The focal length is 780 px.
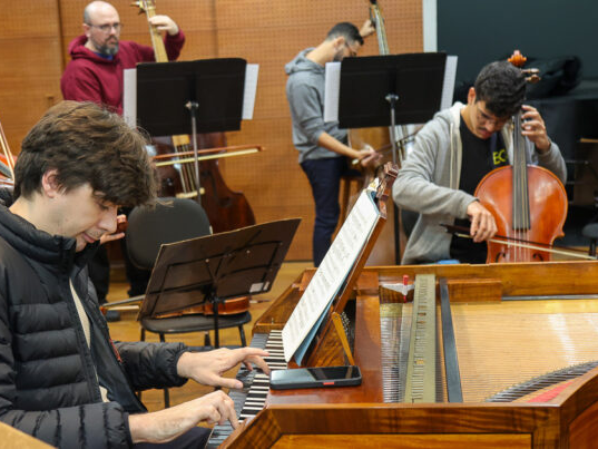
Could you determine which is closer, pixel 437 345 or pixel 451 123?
pixel 437 345

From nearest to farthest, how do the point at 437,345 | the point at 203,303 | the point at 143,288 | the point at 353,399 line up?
1. the point at 353,399
2. the point at 437,345
3. the point at 203,303
4. the point at 143,288

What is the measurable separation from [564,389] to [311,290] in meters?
0.58

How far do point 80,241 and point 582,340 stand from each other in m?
1.21

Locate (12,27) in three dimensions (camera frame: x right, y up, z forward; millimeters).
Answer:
(-2195, 1513, 5885)

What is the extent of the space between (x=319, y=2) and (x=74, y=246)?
471 cm

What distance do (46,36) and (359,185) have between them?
276 cm

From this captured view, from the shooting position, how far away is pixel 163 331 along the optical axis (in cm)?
301

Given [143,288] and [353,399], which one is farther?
[143,288]

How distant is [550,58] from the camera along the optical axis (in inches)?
246

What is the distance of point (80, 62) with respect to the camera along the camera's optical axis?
4.66m

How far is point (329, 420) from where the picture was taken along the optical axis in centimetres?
119

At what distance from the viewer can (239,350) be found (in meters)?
1.72

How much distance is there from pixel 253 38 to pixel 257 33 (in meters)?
0.05

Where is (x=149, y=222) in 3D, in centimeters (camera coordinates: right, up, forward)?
(-67, 1, 347)

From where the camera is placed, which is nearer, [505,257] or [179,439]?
[179,439]

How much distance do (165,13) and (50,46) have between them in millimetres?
919

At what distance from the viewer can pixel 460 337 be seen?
6.35ft

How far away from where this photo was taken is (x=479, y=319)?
2093 mm

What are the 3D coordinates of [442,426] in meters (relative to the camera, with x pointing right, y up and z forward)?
(0.22, -0.30, 1.18)

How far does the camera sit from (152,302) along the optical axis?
2669 mm

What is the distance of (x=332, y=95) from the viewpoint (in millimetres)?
4298

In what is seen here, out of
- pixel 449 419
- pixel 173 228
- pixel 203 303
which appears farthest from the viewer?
pixel 173 228
